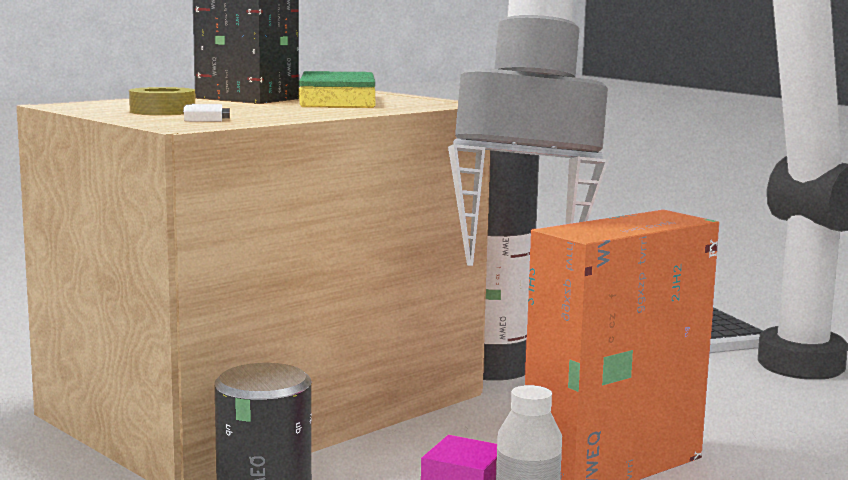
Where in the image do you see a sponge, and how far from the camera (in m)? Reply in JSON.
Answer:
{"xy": [337, 89], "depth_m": 1.076}

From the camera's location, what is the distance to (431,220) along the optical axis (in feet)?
3.584

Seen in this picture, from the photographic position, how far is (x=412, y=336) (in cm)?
110.1

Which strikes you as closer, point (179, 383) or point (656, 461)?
point (179, 383)

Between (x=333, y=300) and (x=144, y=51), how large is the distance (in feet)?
10.563

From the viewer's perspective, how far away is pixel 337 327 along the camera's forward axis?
1032 mm

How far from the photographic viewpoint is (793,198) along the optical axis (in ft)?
4.048

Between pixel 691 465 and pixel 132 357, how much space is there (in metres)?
0.488

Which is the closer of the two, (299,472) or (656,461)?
(299,472)

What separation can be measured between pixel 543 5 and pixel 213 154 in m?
0.300

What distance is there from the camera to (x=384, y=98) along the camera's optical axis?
117.3 cm

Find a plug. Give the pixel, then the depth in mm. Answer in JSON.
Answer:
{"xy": [206, 113], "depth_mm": 955}

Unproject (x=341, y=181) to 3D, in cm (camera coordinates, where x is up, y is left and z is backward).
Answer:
(5.0, 7.1, -100.6)

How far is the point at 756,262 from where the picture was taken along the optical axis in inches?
69.79

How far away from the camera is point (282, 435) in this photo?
0.877 metres

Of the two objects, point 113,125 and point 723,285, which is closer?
point 113,125

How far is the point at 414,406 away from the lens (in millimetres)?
1119

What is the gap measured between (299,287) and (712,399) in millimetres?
459

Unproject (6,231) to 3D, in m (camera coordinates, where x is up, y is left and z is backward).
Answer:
(0.014, 0.672, -1.885)
